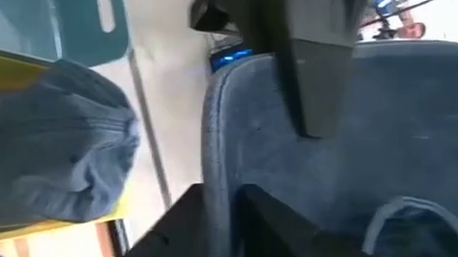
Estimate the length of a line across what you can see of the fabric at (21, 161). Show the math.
Real span ≈ 13.0 cm
Opposite edges: (14, 92), (29, 223)
Span in pixels = √((29 − 14)² + (223 − 92)²) = 132 px
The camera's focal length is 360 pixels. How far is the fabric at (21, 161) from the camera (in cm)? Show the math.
Distance from the camera = focal length × real span ÷ span in pixels = 360 × 13.0 ÷ 132 = 35.5 cm
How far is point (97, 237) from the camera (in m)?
0.503
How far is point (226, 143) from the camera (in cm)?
10.3
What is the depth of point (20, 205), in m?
0.341
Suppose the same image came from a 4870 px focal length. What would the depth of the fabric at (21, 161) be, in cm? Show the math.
Distance from the camera = focal length × real span ÷ span in pixels = 4870 × 13.0 ÷ 132 = 479.6 cm
